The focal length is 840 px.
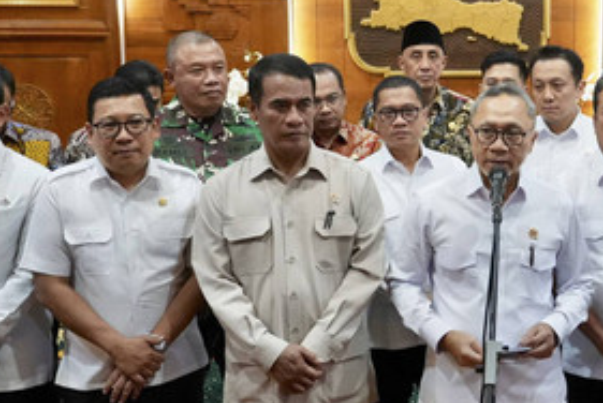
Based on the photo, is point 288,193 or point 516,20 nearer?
point 288,193

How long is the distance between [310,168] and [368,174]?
6.9 inches

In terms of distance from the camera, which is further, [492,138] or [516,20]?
[516,20]

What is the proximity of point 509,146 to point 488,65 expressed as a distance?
72.3 inches

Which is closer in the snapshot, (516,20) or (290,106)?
(290,106)

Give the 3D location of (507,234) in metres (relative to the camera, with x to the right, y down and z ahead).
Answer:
(0.57, 0.09, 2.29)

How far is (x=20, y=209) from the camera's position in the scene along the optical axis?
2.57 m

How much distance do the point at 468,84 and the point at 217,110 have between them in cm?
302

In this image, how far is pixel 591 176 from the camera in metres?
2.46

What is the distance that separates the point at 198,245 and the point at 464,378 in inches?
31.7

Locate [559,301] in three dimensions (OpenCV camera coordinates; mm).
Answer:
(727, 286, 2331)

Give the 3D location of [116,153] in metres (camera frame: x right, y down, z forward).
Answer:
(-0.49, -0.14, 2.40)

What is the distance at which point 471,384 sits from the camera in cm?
229

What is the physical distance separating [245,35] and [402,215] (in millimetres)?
3472

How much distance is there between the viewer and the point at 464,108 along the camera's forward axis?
3908 millimetres

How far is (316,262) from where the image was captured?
231 centimetres

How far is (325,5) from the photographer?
5957 mm

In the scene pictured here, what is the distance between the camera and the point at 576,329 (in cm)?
247

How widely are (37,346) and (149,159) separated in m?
0.64

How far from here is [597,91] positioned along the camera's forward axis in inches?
98.3

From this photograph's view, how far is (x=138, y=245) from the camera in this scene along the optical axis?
245cm
